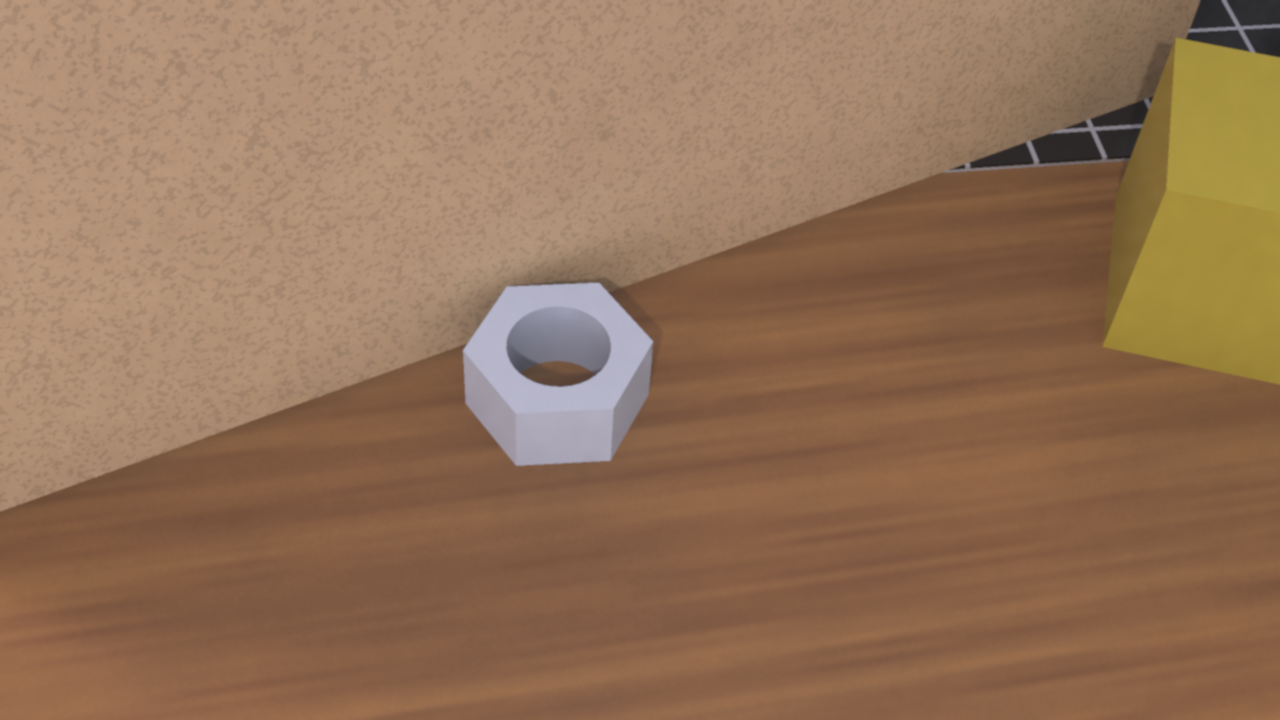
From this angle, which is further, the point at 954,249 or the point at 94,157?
the point at 954,249

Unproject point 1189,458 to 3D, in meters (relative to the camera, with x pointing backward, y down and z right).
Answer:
(-0.339, 0.020, 0.111)

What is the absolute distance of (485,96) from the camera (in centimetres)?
29.9

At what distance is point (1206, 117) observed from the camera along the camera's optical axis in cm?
33.5

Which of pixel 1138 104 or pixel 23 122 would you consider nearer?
pixel 23 122

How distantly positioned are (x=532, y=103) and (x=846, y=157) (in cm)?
8.7

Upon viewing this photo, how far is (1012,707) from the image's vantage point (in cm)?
30.1

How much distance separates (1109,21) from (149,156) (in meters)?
0.215

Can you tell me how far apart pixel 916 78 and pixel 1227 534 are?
0.369ft

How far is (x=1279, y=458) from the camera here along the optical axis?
0.340 m

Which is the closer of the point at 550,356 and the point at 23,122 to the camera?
the point at 23,122

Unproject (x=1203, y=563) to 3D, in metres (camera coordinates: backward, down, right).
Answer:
(-0.323, 0.039, 0.108)

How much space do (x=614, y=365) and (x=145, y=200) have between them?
0.094m

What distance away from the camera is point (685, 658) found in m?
0.304

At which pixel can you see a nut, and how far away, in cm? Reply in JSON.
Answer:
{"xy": [565, 337], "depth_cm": 34.1}

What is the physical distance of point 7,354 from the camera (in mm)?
288

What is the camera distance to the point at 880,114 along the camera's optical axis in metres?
0.359

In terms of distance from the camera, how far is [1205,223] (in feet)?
1.066
